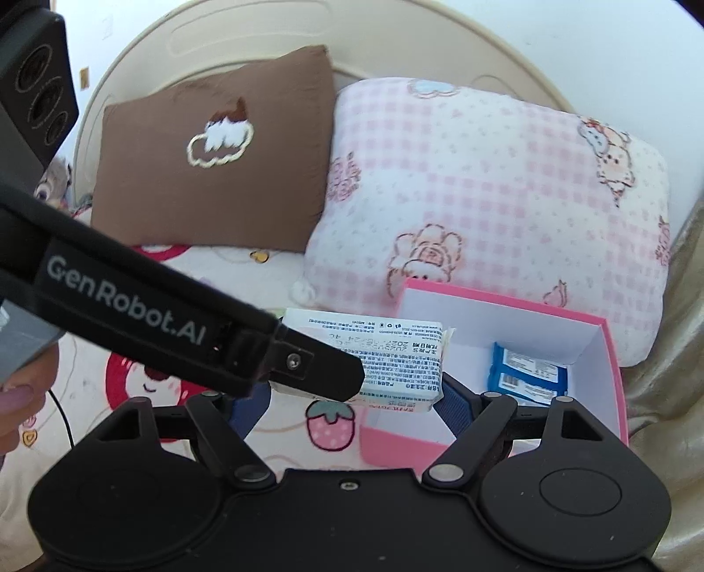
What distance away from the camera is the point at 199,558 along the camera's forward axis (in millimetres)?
34

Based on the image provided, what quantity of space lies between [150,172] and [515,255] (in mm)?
681

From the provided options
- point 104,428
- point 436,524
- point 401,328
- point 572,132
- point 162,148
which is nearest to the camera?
point 436,524

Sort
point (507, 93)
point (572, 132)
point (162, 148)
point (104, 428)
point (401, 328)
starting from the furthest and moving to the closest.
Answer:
point (162, 148) → point (507, 93) → point (572, 132) → point (401, 328) → point (104, 428)

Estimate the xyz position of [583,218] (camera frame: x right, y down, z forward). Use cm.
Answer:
(34.0, -12.4, 37.1)

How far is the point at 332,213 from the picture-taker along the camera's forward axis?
0.491 metres

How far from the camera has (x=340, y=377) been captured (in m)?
0.106

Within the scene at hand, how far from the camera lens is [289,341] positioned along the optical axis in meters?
0.090

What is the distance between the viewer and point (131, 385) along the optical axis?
404 mm

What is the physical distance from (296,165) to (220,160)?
13.9 cm

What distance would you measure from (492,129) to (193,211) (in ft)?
1.763

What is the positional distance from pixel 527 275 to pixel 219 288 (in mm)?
495

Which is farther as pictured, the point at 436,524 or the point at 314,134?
the point at 314,134

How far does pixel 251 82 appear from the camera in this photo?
44.5 cm

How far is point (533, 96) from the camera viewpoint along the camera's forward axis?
0.393m

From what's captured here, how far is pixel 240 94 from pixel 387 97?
0.252 meters

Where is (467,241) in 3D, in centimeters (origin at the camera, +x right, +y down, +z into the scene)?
(16.6, -8.8, 43.0)

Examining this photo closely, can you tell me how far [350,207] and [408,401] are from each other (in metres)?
0.394

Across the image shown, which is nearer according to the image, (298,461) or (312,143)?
(298,461)

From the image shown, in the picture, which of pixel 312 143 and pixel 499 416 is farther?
pixel 312 143

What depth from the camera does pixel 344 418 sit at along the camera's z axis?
0.385 meters

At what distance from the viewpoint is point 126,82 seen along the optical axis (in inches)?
22.22

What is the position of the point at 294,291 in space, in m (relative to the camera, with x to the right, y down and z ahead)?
(-0.085, -0.021, 0.515)
